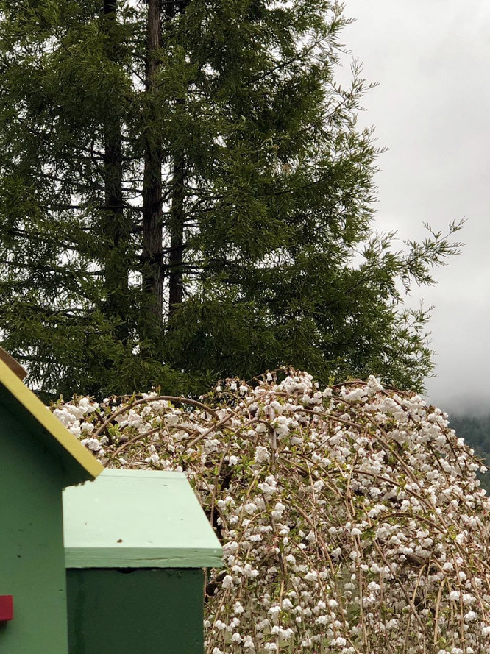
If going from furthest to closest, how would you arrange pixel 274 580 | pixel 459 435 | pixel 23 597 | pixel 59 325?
pixel 59 325
pixel 459 435
pixel 274 580
pixel 23 597

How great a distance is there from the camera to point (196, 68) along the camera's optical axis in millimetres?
8162

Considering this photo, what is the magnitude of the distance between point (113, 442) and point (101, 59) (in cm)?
410

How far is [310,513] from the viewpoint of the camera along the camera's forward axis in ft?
13.0

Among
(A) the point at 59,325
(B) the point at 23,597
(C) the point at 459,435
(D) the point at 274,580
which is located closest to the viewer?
(B) the point at 23,597

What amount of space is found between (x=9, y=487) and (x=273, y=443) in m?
1.91

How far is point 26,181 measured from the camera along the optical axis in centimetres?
870

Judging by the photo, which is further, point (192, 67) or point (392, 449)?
point (192, 67)

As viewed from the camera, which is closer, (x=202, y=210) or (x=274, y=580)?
(x=274, y=580)

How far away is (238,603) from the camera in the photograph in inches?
148

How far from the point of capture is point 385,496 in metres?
4.51

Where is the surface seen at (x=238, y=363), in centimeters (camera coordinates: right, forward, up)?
(-5, 824, -30)

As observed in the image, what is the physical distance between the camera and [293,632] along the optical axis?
3.52 m

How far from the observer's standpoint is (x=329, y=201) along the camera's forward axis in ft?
29.0

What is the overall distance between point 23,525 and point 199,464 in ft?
6.99

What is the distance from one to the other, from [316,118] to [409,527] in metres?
5.79

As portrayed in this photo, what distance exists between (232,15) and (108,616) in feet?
22.3

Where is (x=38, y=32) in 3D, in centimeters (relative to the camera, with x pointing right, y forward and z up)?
(-172, 796, 246)

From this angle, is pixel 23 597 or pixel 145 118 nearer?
pixel 23 597

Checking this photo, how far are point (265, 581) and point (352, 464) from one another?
72 cm

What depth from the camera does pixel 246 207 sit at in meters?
8.02

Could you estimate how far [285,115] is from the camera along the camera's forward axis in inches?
361

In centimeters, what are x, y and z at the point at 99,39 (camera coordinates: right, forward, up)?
(-126, 830, 250)
